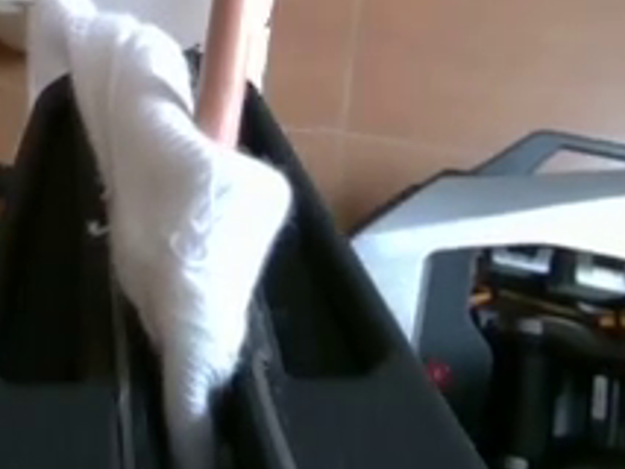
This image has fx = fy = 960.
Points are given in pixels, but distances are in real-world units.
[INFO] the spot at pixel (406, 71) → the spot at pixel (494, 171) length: 30.1cm
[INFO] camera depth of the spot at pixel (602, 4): 144.8cm
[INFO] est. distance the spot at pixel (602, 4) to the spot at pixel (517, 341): 55.8cm
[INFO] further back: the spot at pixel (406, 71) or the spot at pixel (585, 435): The spot at pixel (406, 71)
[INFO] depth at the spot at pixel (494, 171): 116.2cm
